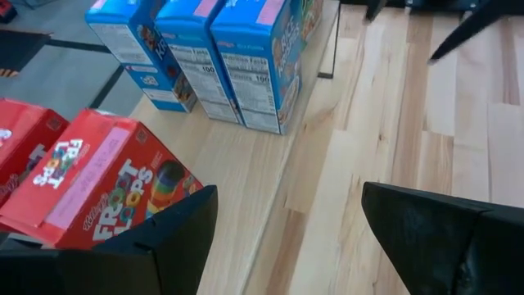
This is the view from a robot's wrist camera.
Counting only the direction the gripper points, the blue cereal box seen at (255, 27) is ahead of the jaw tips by 0.091 m.
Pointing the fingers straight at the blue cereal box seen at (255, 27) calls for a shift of 0.016 m to the left and 0.072 m up.
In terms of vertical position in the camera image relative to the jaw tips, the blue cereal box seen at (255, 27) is further up.
